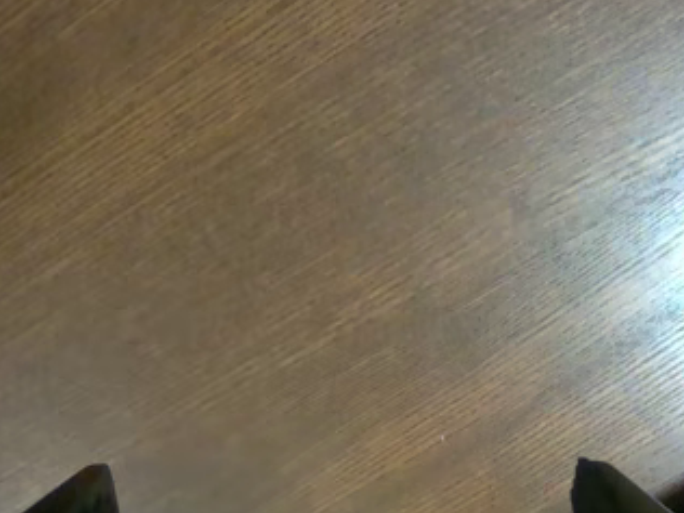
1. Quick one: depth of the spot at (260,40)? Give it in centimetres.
23.5 cm
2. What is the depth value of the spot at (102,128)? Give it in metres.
0.242 m
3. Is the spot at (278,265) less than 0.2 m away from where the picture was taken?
no
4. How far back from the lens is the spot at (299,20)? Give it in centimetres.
23.4 cm
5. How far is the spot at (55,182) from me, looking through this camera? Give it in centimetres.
24.6 cm
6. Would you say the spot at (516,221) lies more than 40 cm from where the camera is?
no
